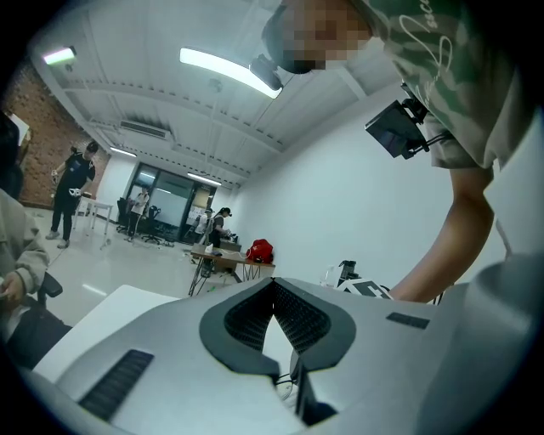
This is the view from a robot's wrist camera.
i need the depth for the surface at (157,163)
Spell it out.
three hundred twenty-one centimetres

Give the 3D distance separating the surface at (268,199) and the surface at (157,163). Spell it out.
four hundred five centimetres

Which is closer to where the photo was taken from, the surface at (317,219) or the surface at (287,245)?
the surface at (317,219)

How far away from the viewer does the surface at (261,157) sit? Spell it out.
two hundred ninety centimetres

